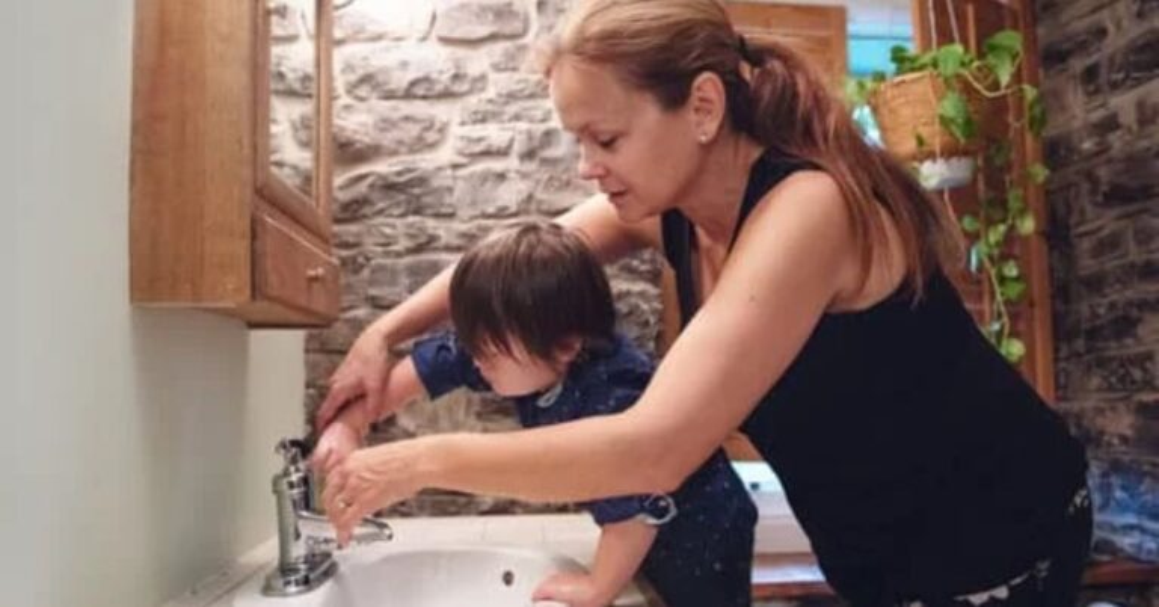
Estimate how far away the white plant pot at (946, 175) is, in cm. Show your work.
Edge pixels: (917, 174), (975, 168)
True size ≈ 12.2 cm
Size in the image = sqrt((975 - 917)^2 + (174 - 168)^2) = 58 px
Focal length ≈ 970 px
Depth = focal length * true size / size in the image = 970 * 12.2 / 58 = 204.0 cm
